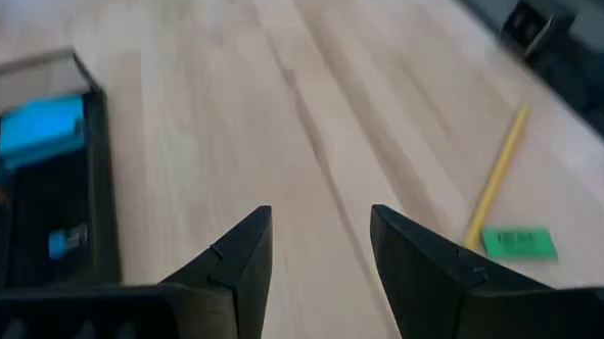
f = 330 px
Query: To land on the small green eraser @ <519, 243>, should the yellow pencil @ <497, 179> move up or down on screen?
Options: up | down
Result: down
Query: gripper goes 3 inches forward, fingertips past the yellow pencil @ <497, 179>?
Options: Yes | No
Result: No
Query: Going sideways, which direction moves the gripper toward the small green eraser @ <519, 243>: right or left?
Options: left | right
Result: right
